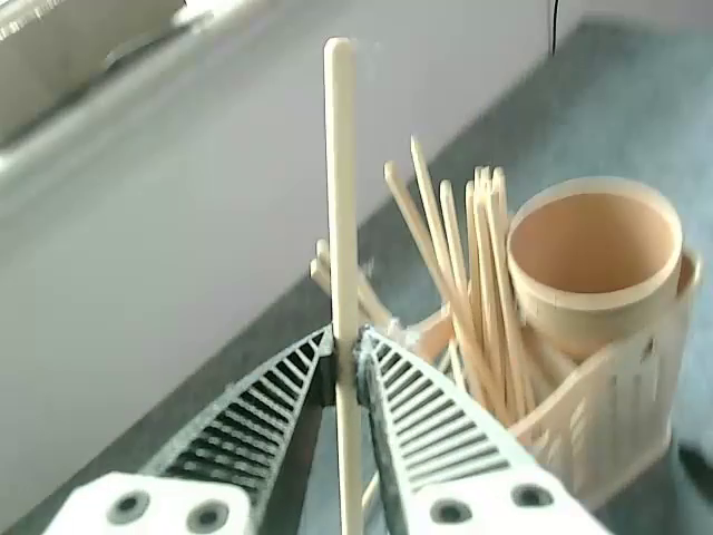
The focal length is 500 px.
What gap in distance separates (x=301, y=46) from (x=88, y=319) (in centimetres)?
31.9

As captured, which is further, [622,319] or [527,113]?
[527,113]

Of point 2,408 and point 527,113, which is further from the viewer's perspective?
point 527,113

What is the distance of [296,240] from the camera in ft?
1.841

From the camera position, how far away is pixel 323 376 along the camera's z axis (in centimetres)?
12.5

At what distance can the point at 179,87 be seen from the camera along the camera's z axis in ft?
1.394

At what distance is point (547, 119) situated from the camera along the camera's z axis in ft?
1.877

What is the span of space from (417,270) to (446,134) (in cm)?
23.1

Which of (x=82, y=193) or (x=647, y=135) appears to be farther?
(x=647, y=135)

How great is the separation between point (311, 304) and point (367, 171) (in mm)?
174

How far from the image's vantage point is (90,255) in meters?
0.437

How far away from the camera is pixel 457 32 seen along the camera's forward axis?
0.588 m

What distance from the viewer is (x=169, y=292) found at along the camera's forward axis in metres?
0.493

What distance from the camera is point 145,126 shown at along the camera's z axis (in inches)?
16.64

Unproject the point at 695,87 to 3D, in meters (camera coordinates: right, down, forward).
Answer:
(0.348, -0.185, 0.515)

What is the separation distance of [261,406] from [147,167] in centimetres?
38.8

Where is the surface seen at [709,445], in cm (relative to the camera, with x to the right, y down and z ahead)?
(22.4, 11.3, 31.8)
